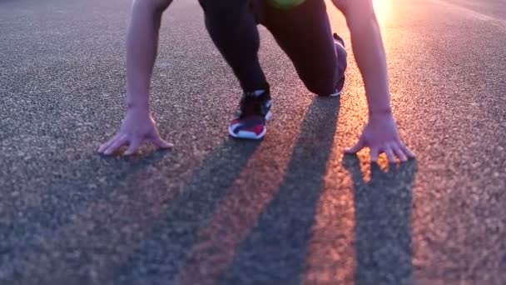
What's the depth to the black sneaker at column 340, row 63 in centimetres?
341
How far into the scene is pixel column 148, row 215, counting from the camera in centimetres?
232
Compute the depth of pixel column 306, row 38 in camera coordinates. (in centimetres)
310
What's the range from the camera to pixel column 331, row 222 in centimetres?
228
